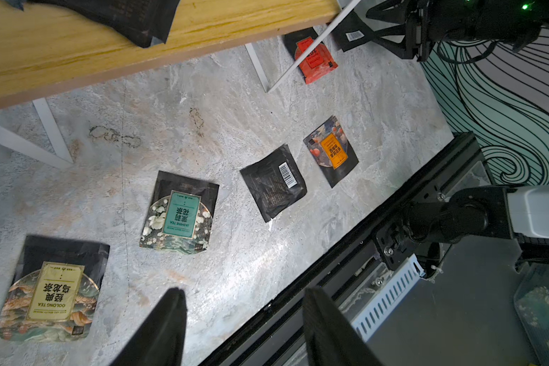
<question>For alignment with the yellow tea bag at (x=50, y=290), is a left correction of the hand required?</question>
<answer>Yes</answer>
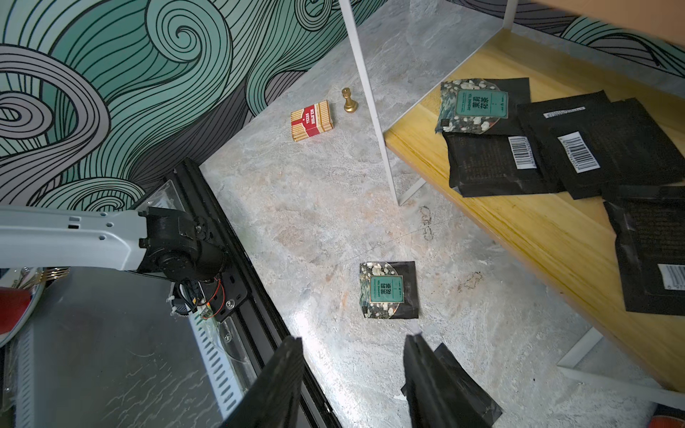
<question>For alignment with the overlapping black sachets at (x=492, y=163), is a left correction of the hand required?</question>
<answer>No</answer>
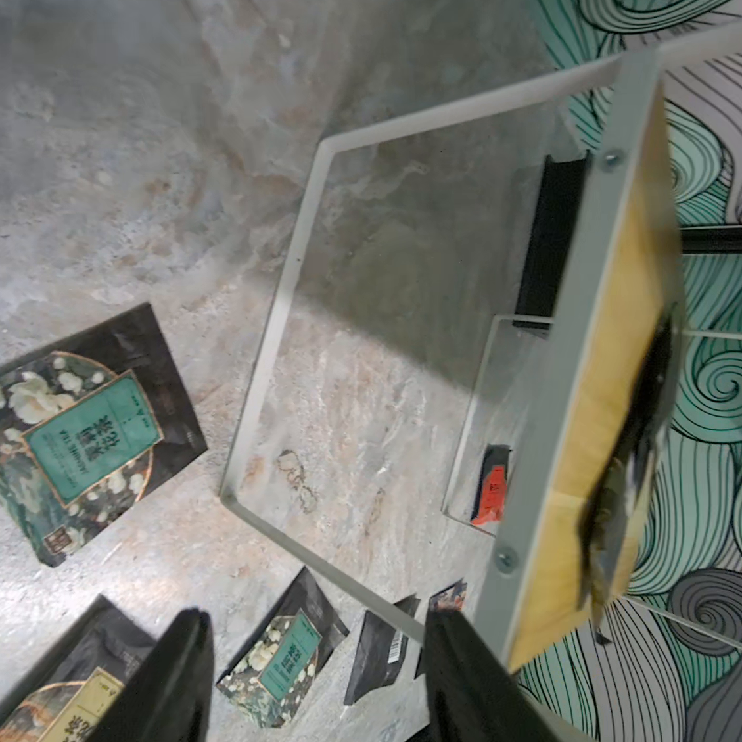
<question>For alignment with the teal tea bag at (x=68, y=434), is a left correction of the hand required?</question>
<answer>Yes</answer>
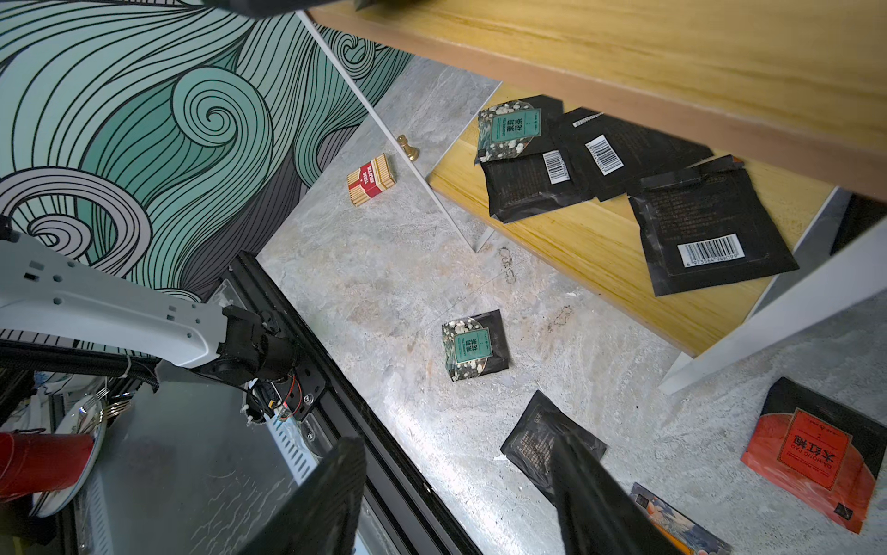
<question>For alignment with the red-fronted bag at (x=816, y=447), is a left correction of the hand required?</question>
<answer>No</answer>
